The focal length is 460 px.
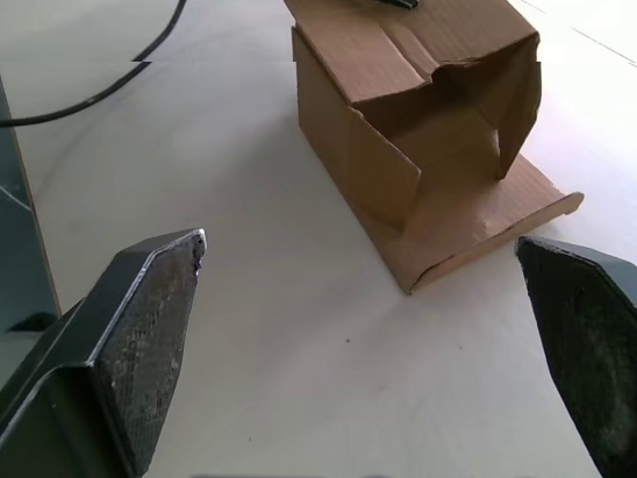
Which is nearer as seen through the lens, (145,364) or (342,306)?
(145,364)

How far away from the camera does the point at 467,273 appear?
0.214 m

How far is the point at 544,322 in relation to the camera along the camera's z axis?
0.090 metres

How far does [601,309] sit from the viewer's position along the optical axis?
71 millimetres

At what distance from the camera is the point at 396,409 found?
7.19 inches

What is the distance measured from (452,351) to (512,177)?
4.16 inches

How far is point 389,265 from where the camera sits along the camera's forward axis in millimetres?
218

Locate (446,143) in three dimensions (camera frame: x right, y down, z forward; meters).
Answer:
(0.072, -0.053, 0.252)

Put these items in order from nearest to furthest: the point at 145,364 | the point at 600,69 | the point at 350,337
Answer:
1. the point at 145,364
2. the point at 350,337
3. the point at 600,69

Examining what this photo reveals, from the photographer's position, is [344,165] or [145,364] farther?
[344,165]

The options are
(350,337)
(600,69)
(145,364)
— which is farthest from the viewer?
(600,69)

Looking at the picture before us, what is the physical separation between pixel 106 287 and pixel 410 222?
0.581 ft

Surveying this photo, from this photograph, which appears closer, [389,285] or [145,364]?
[145,364]

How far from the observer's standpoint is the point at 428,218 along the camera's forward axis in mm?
230

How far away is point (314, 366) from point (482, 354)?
0.072 m

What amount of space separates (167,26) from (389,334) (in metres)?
0.280

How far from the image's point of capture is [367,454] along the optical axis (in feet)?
0.572

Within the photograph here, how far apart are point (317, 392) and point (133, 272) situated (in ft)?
0.436

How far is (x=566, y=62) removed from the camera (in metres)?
0.301

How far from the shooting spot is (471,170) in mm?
245

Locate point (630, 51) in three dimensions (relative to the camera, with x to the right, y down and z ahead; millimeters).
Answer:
(214, -129, 302)

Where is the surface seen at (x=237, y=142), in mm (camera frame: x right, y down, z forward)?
(-48, -57, 266)

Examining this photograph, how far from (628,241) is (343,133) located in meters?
0.148
